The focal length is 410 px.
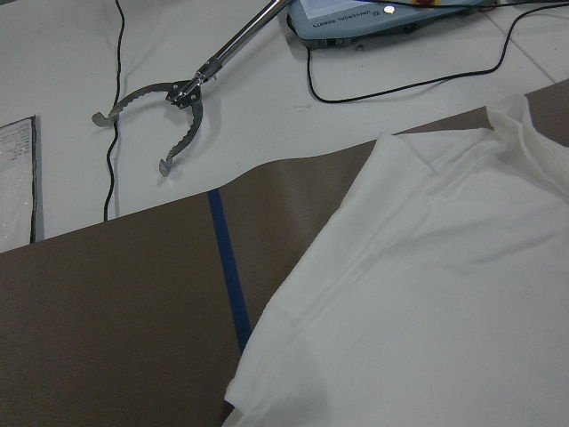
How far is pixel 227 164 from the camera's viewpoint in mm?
492

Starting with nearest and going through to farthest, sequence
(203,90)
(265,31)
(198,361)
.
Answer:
1. (198,361)
2. (203,90)
3. (265,31)

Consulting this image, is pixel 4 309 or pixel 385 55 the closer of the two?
pixel 4 309

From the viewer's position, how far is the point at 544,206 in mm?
289

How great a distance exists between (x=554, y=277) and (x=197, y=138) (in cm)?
40.7

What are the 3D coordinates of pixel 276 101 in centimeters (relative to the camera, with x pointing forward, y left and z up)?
(53.8, 1.2, 14.8)

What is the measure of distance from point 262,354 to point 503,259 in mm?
170

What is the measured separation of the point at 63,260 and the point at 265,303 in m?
0.167

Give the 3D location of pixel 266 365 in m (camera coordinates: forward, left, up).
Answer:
(0.258, 0.012, -0.093)

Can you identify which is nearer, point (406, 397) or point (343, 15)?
point (406, 397)

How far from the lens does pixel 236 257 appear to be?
0.303 meters

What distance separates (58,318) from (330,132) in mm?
343

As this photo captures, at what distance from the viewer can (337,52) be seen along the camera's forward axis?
57.2cm

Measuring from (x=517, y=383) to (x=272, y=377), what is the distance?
14.1cm

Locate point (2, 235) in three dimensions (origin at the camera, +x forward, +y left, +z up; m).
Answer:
(0.475, 0.326, -0.022)

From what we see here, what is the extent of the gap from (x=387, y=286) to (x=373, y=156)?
100 millimetres

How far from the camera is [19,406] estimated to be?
0.266m

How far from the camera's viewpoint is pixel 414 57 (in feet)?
1.792

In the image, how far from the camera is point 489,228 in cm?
28.7

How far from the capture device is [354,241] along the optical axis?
11.67 inches

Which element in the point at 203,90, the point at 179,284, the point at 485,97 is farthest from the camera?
the point at 203,90

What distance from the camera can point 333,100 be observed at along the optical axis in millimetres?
524
